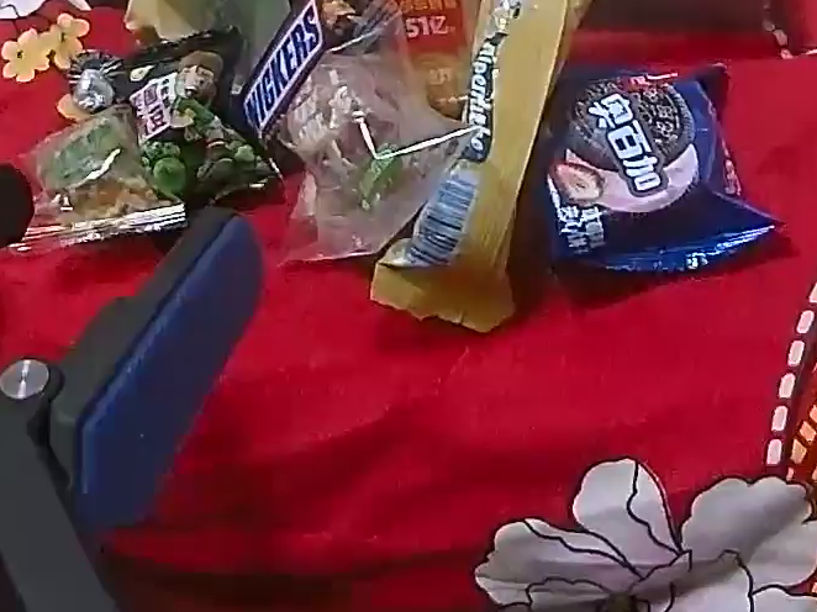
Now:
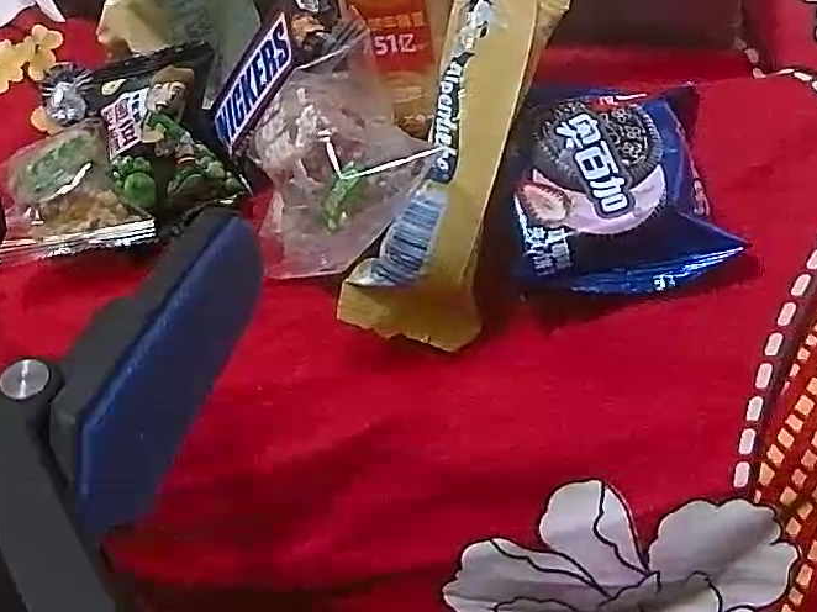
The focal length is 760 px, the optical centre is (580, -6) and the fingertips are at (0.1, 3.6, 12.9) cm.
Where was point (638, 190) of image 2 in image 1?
[670, 169]
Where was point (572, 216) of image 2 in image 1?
[605, 195]
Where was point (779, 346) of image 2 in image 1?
[810, 323]
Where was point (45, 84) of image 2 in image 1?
[71, 71]
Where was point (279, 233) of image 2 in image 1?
[311, 215]
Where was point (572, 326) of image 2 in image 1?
[605, 304]
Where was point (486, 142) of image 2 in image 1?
[520, 122]
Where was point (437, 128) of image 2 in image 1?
[471, 109]
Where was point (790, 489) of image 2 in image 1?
out of view
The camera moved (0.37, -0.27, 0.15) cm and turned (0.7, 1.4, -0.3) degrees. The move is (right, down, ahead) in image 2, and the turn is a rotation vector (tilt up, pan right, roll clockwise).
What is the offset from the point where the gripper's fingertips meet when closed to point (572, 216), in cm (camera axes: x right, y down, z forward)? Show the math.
In image 1: (605, 195)
Lens distortion: too large to triangulate
Estimated depth ~ 19.0 cm
Right of the camera ~ -0.2 cm
Down from the camera ~ 5.7 cm
From the fingertips = (right, down, depth) - fingertips = (-0.2, 5.7, 19.0) - (0.1, 3.6, 12.9) = (-0.3, 2.1, 6.1) cm
Would the fingertips close on that exact spot? no
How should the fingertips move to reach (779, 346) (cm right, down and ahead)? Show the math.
In image 1: (810, 323)
Lens distortion: too large to triangulate
Estimated depth ~ 17.6 cm
Right of the camera ~ 5.1 cm
Down from the camera ~ 9.1 cm
From the fingertips = (right, down, depth) - fingertips = (5.1, 9.1, 17.6) - (0.1, 3.6, 12.9) = (5.0, 5.5, 4.7) cm
Would the fingertips close on that exact spot? no
